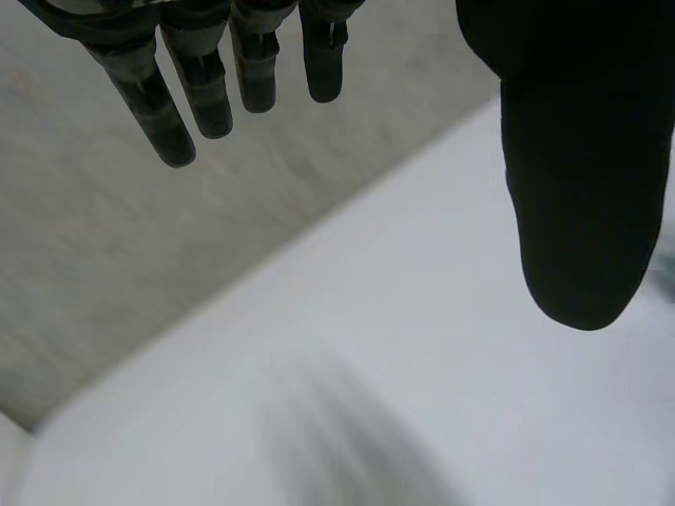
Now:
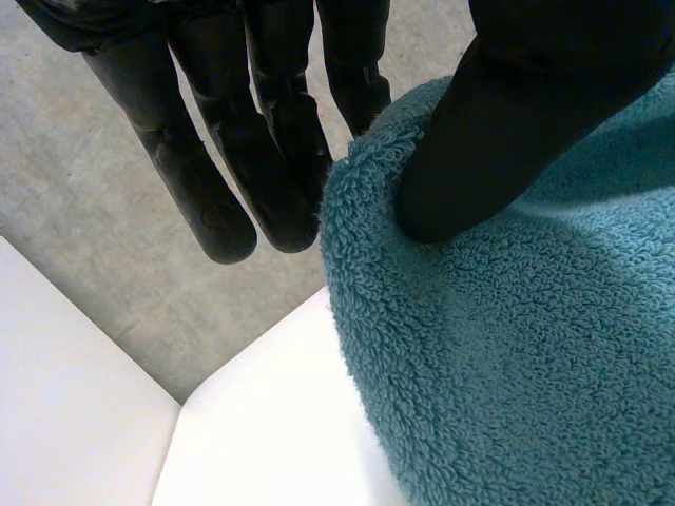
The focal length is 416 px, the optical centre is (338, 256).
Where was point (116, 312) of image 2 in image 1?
out of view
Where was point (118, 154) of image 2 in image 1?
out of view
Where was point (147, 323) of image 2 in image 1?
out of view
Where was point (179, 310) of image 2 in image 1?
[31, 340]
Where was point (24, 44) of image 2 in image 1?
out of view
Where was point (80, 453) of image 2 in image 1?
out of view
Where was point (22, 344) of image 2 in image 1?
out of view
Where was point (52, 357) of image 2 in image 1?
out of view
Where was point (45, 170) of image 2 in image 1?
out of view
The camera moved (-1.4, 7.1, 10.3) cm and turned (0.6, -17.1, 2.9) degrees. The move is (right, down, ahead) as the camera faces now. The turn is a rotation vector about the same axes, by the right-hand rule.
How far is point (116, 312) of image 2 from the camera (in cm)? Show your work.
In image 1: out of view, so can't triangulate
Estimated depth ≈ 60.2 cm
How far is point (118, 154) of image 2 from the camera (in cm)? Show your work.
In image 1: out of view, so can't triangulate
Estimated depth ≈ 55.6 cm
